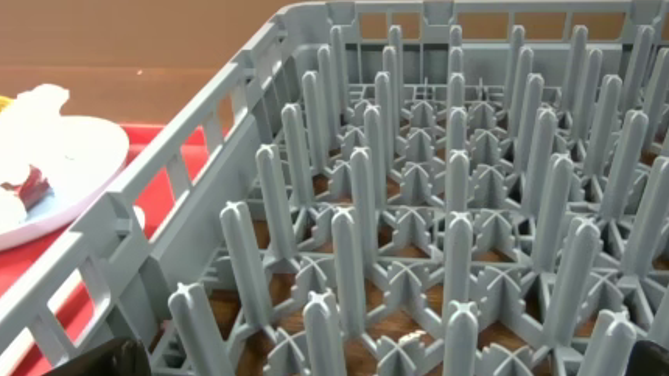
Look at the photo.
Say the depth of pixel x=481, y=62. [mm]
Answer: around 459 millimeters
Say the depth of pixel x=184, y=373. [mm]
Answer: around 257 millimeters
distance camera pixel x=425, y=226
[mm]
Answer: around 327 millimeters
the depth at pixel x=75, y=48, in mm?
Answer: around 689 millimeters
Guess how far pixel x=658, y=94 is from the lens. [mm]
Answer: around 376 millimeters
